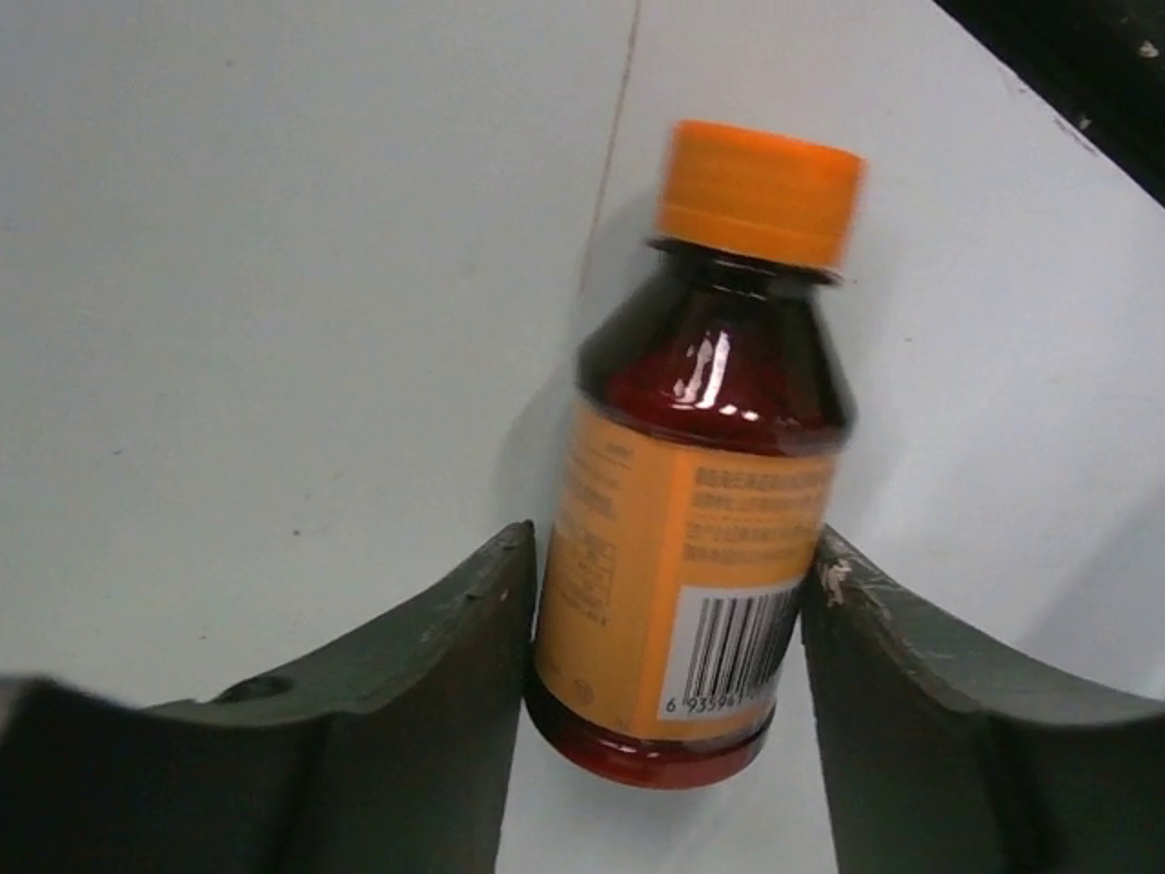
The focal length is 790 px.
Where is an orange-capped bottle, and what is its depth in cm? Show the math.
Position in the image: (716, 401)
Edges: (654, 788), (755, 131)
Apparent span = √((755 - 654)² + (788 - 131)²) = 665 px
Real span ≈ 9.6 cm
Depth = focal length × real span / apparent span = 790 × 9.6 / 665 = 11.4 cm
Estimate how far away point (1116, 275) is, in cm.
15.6
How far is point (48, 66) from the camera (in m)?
0.114
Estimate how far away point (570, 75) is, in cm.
12.7
